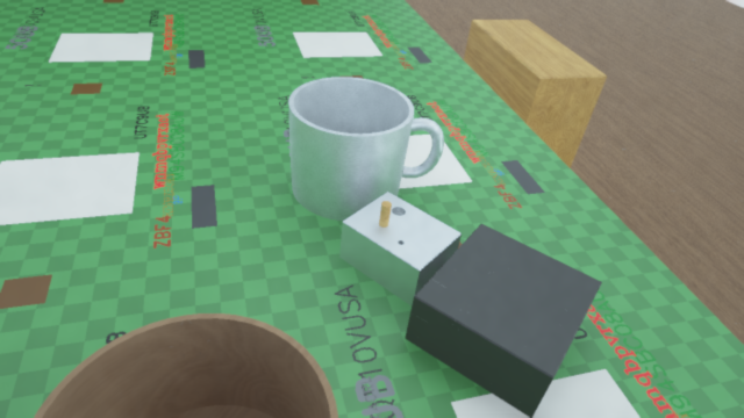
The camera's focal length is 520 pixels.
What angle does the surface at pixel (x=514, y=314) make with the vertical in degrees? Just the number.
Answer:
90
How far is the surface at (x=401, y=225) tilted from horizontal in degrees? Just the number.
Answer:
0
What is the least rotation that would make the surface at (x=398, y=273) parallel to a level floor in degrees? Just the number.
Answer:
90
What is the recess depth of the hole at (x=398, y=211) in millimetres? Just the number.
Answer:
4
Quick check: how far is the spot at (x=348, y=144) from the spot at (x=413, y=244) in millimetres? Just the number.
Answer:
85
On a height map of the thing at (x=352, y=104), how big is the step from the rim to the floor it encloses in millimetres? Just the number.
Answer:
75
